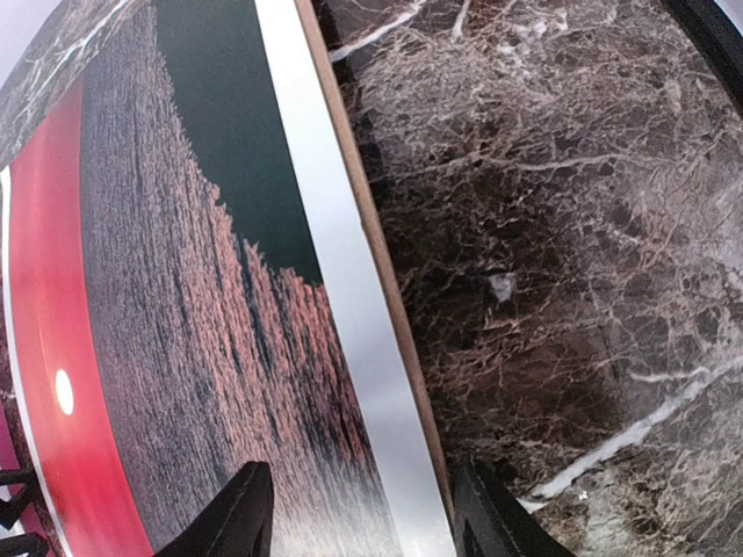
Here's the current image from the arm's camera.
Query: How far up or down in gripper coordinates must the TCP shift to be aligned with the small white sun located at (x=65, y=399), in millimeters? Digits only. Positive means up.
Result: -51
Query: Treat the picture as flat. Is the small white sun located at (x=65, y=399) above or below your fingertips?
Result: above
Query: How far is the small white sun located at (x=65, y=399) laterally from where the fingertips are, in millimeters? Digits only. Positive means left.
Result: 170
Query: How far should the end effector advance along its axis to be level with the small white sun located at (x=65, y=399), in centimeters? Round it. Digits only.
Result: 7
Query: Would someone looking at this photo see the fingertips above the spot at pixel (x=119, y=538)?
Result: yes
